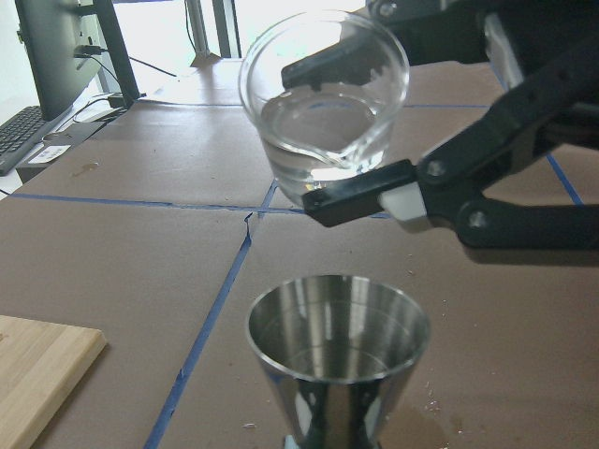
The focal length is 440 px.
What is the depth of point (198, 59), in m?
1.241
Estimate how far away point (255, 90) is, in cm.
14.1
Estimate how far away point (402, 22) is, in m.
0.156
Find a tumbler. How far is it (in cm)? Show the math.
Position in the image: (323, 104)
Opposite edges: (256, 129), (405, 55)
Size in pixels = √((405 - 256)² + (129 - 55)²) = 166 px
Actual size ≈ 5.3 cm
Distance = focal length · actual size / size in pixels = 440 · 5.3 / 166 = 14.0 cm
